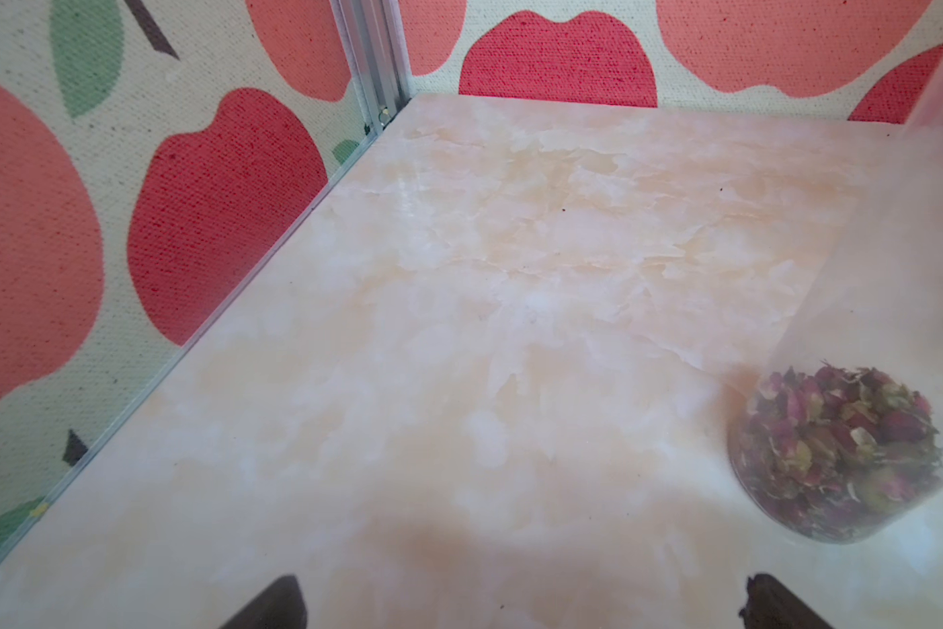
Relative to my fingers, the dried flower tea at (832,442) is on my right.
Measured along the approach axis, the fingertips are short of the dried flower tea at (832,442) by 3.5 centimeters.
